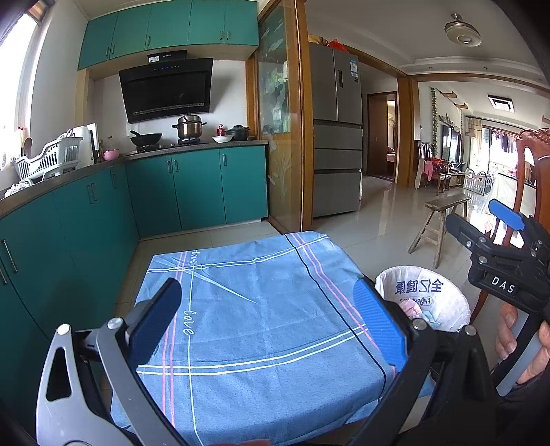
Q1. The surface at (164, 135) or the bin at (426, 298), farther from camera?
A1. The surface at (164, 135).

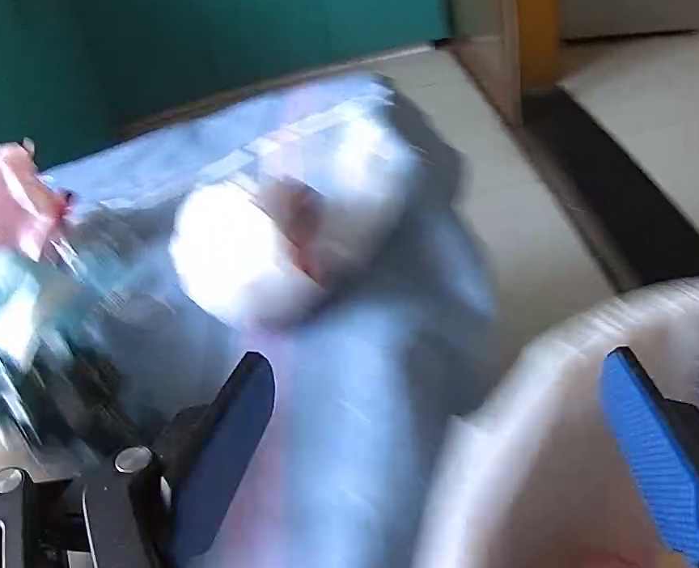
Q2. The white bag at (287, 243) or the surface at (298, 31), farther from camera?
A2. The surface at (298, 31).

